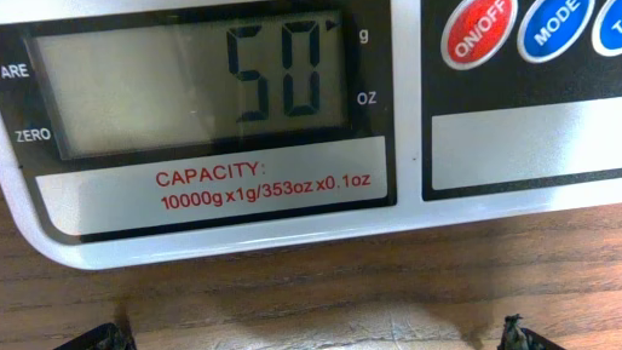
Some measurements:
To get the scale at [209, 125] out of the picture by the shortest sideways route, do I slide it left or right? left
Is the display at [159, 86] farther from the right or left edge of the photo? right
